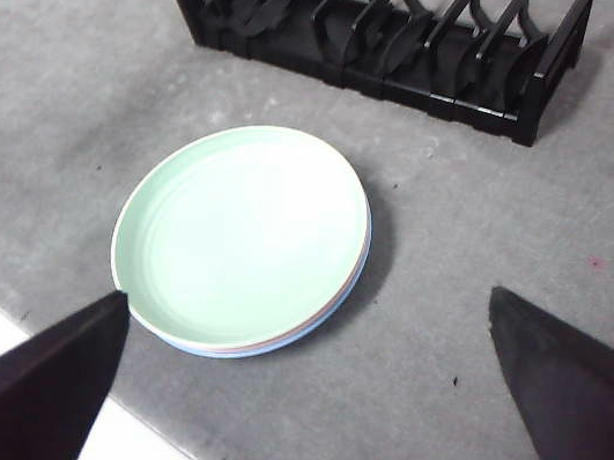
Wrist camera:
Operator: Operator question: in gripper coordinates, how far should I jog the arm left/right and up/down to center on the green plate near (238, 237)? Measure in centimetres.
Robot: Left: 5.9 centimetres and down: 13.1 centimetres.
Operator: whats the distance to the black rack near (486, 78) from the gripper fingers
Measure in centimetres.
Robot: 37.3 centimetres.
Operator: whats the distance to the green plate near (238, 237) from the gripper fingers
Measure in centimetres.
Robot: 32.0 centimetres.
